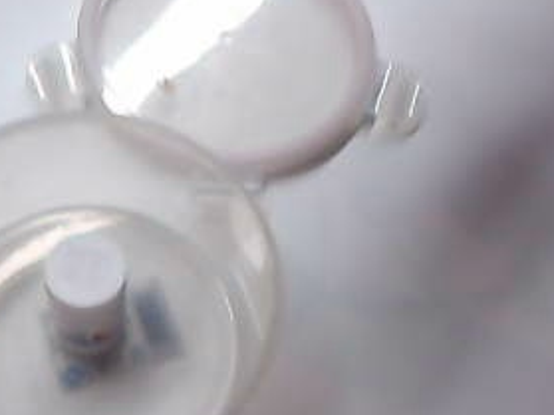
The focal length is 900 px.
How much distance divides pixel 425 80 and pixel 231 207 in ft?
0.44

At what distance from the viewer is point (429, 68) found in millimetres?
501

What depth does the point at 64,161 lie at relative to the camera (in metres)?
0.43

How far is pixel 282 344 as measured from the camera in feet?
1.36

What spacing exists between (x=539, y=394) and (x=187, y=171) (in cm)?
19.4

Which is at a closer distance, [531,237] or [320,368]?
[320,368]

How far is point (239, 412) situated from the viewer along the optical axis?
397 millimetres

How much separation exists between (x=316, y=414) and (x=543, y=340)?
11.6 centimetres

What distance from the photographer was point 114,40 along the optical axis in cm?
47.2

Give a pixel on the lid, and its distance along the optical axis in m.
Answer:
[223, 52], 0.479 m

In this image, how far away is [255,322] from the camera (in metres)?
0.42

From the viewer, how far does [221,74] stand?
0.47m

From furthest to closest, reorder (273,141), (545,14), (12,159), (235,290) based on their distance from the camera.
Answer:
1. (545,14)
2. (273,141)
3. (235,290)
4. (12,159)

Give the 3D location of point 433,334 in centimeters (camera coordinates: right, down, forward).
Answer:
(7.3, 6.0, 43.1)

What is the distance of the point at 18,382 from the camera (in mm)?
385

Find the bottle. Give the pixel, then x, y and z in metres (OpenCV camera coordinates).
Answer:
(88, 298), at (-0.072, 0.035, 0.338)

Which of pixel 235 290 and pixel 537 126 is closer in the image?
pixel 235 290

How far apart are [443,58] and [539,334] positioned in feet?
0.52

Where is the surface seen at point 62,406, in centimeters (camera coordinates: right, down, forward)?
(-9.3, 8.7, 38.4)
